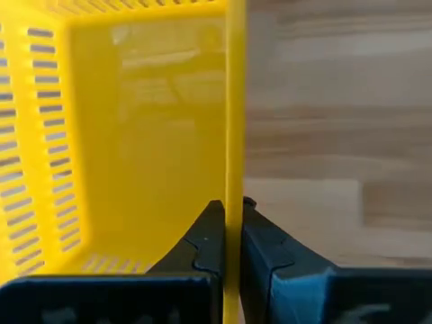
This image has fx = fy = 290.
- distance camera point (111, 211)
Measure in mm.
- roughly 201 mm
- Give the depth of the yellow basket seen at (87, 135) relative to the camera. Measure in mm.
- roughly 197 mm
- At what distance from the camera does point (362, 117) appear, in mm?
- roughly 210 mm
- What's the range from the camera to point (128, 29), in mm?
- roughly 182 mm
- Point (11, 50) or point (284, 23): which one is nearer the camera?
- point (11, 50)
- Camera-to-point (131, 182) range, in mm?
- roughly 197 mm
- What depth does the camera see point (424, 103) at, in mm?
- roughly 200 mm
